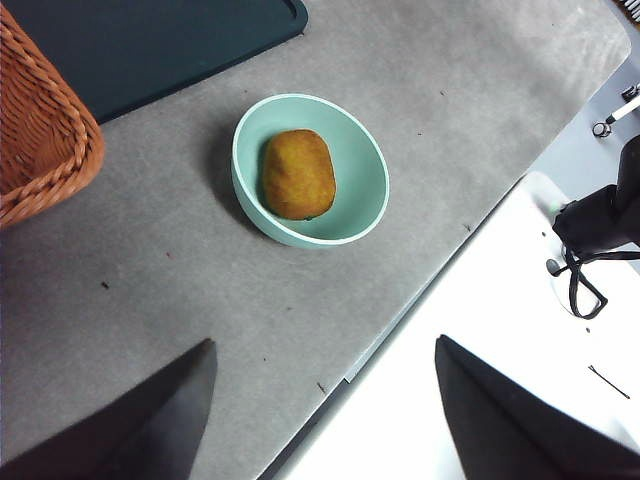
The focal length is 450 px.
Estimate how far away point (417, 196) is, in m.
0.43
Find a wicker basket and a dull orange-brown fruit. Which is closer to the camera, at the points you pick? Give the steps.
Wicker basket: pixel (35, 130), depth: about 26.8 cm
Dull orange-brown fruit: pixel (297, 173), depth: about 32.4 cm
Comparison: 26.8 < 32.4
Closer to the camera: wicker basket
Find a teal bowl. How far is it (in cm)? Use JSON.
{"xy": [368, 175], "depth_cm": 36.0}
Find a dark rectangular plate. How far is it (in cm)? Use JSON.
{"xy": [150, 45], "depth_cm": 35.7}
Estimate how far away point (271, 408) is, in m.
0.30
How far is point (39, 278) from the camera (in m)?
0.27
